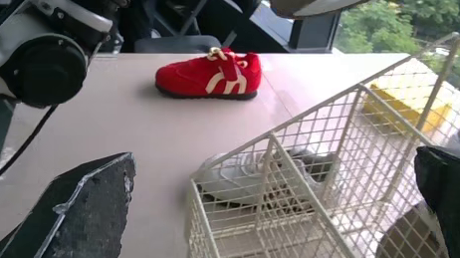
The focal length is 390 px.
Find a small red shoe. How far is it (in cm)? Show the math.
Pixel: (226, 75)
Edges: (156, 72), (261, 74)
Span in pixels = √((261 − 156)² + (74 − 72)²) = 105 px
Real span ≈ 16.0 cm
Distance = focal length × real span / span in pixels = 390 × 16.0 / 105 = 59.4 cm
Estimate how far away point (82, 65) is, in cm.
30.1
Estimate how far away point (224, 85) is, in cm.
59.1
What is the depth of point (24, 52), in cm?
28.4
